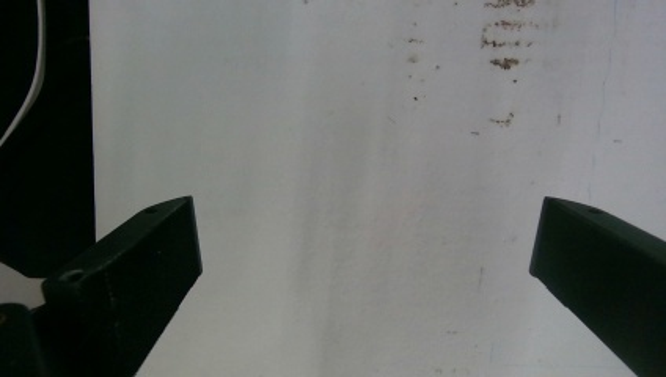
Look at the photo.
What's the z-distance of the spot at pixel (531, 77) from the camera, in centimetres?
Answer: About 20 cm.
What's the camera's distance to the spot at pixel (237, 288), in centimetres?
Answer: About 21 cm.
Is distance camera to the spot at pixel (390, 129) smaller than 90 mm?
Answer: Nope.
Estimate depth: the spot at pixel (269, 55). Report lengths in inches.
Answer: About 8 in.
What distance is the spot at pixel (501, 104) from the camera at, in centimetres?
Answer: About 20 cm.
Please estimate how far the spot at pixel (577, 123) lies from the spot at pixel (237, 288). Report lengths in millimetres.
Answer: About 229 mm.
